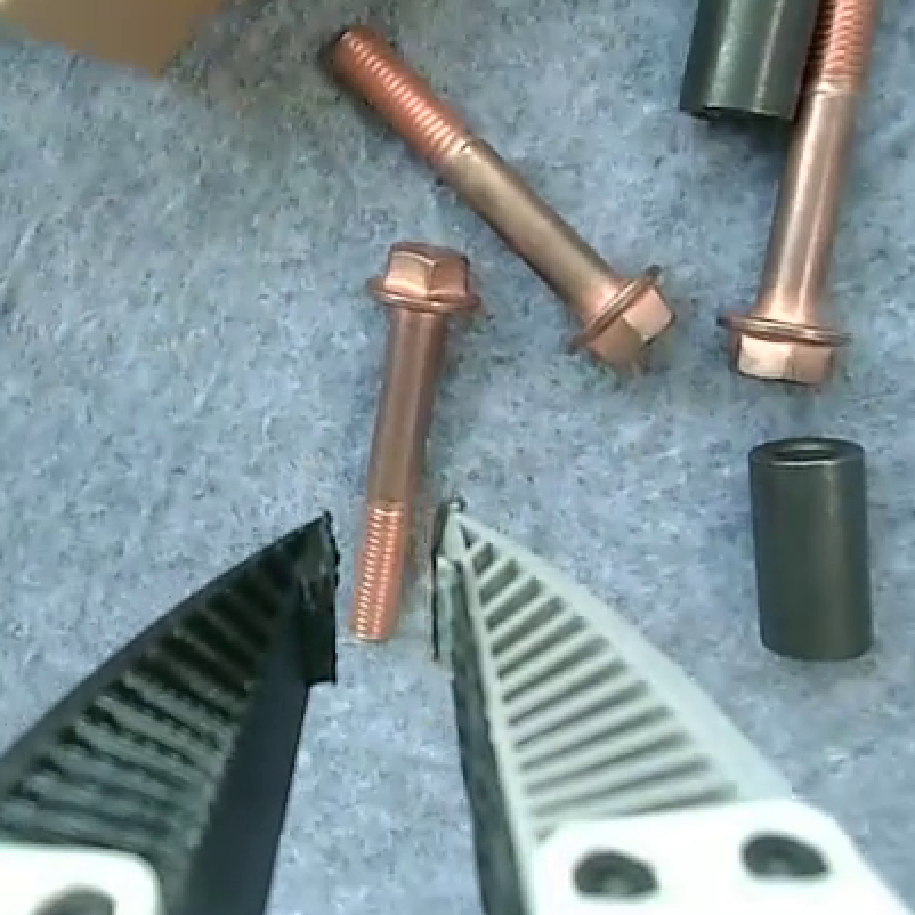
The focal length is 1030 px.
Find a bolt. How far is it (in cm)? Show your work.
Pixel: (402, 423)
Edge pixels: (405, 589), (428, 245)
Size in the image = √((428 − 405)² + (589 − 245)²) = 345 px
Real size ≈ 6.5 cm
Depth = focal length × real size / size in the image = 1030 × 6.5 / 345 = 19.4 cm
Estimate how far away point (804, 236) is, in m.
0.163
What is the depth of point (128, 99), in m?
0.195
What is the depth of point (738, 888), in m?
0.072
